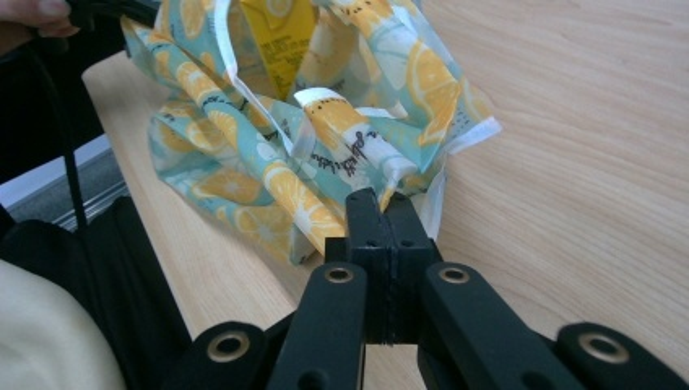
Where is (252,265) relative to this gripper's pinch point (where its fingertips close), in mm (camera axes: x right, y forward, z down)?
(-63, 99, 36)

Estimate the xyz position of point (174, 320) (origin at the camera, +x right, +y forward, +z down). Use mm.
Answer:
(-138, 287, 103)

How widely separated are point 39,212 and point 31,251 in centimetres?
127.3

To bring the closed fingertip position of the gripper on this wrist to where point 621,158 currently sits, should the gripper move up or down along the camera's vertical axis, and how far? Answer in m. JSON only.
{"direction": "up", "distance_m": 0.028}

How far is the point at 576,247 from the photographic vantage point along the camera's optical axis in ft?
0.584

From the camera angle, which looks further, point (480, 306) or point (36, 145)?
point (36, 145)

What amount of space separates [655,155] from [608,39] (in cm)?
13.1

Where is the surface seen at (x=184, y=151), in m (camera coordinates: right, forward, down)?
(-0.111, 0.245, -0.030)

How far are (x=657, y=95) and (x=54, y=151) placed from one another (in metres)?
1.679

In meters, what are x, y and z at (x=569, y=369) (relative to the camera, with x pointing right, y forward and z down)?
(0.034, 0.053, 0.027)

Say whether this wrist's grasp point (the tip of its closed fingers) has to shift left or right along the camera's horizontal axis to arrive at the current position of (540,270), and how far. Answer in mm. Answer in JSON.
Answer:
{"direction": "right", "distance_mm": 89}

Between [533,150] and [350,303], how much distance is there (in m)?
0.207

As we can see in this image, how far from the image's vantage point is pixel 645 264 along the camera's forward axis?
166 millimetres

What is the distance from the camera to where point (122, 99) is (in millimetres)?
387

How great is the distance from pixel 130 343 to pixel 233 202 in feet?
0.490

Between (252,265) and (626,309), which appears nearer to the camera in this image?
(626,309)

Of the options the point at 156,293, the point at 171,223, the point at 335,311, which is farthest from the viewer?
the point at 156,293

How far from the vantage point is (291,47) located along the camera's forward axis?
0.227 metres

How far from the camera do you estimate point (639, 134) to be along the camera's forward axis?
0.215m

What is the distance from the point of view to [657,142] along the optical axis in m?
0.209

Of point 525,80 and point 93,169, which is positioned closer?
point 525,80

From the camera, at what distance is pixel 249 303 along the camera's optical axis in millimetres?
196

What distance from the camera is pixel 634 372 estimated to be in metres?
0.049

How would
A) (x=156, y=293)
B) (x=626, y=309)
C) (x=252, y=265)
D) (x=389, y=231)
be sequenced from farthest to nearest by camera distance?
(x=156, y=293)
(x=252, y=265)
(x=626, y=309)
(x=389, y=231)

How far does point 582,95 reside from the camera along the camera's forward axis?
0.247m

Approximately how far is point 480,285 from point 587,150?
7.80 inches

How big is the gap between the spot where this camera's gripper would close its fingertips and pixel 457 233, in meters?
0.103
